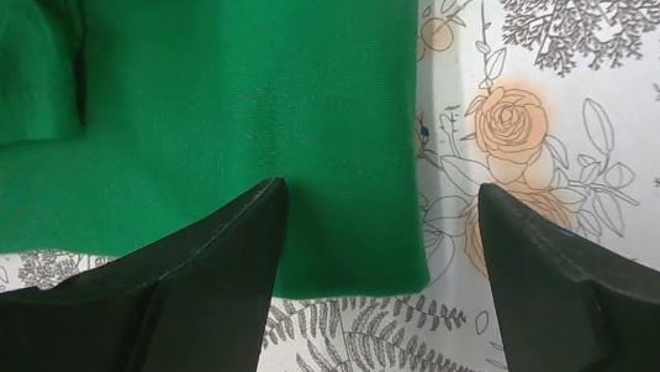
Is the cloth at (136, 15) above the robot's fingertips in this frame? yep
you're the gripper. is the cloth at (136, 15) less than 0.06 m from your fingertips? nope
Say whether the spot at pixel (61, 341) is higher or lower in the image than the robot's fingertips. lower
